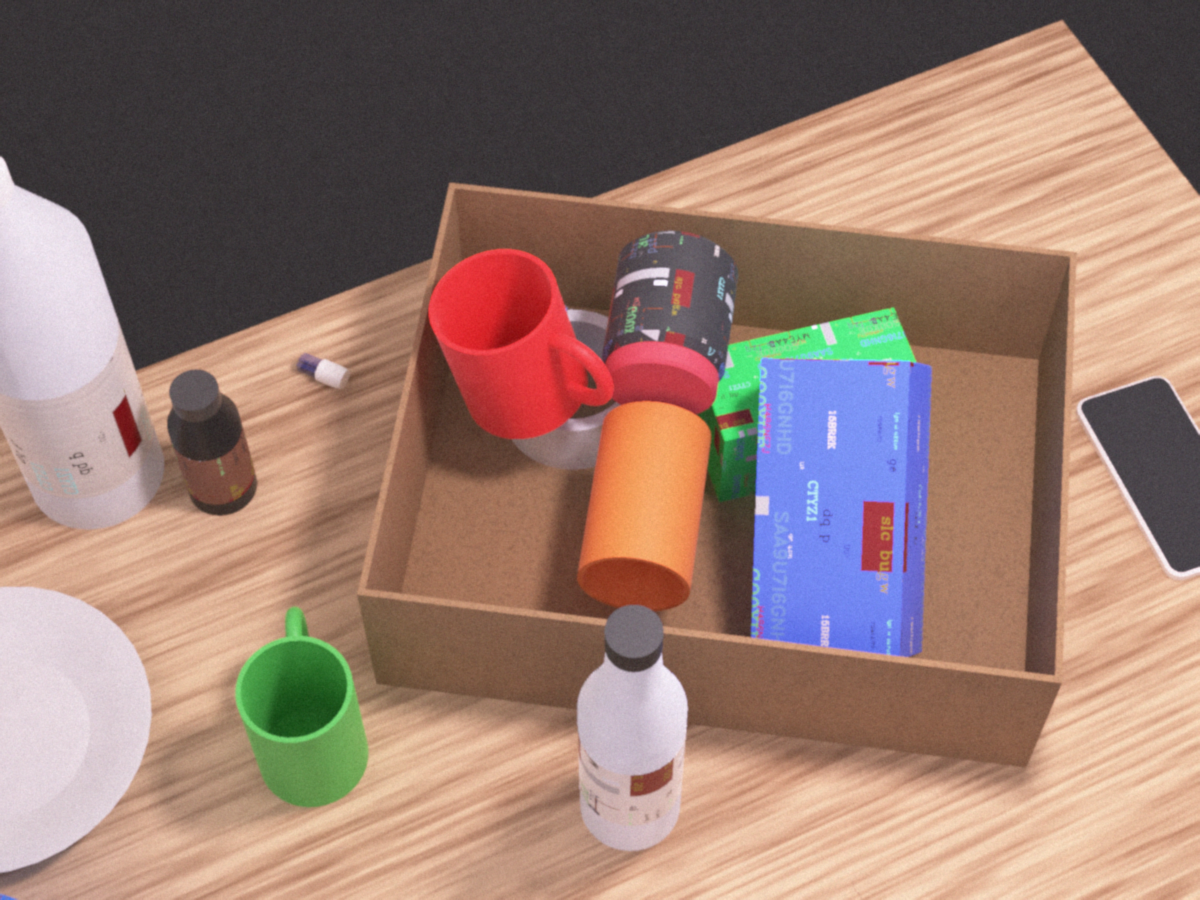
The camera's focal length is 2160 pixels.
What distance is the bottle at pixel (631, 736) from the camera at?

1.15 meters

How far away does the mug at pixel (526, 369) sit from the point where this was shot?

1.29 meters

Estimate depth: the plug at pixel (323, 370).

1.44 meters

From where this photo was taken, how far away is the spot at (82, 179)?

2.60 meters

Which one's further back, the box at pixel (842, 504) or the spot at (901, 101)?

the spot at (901, 101)

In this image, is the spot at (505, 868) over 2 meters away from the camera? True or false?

false

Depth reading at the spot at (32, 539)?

1.39 meters

